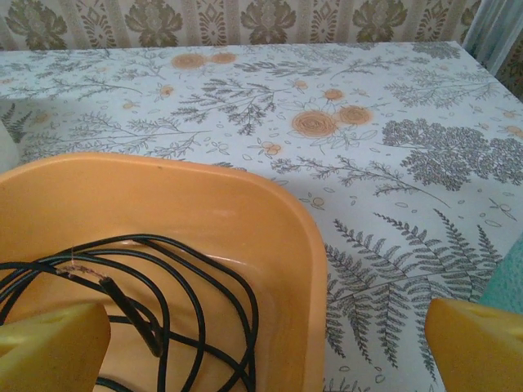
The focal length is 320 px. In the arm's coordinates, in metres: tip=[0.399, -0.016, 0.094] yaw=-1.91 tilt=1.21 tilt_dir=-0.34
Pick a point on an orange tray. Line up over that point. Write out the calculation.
Orange tray: pixel (62, 202)
Where the gripper would land: (268, 382)
Error right in the image ≈ -0.109 m
Error up in the image ≈ 0.076 m
Image right, in the arm's axes = (cos(yaw), sin(yaw)) = (cos(-1.91), sin(-1.91)) = (-0.333, -0.943)
Image up, in the arm's axes = (-sin(yaw), cos(yaw)) = (0.943, -0.333)
Move = error right × image right + error up × image up = -0.109 × (-0.333, -0.943) + 0.076 × (0.943, -0.333) = (0.108, 0.077) m
Target = tip + move = (0.399, -0.016) + (0.108, 0.077) = (0.507, 0.061) m
Distance to move = √(0.108² + 0.077²) = 0.133 m
Lined up to begin with (within 0.02 m)? 0.133 ≥ 0.02, so no
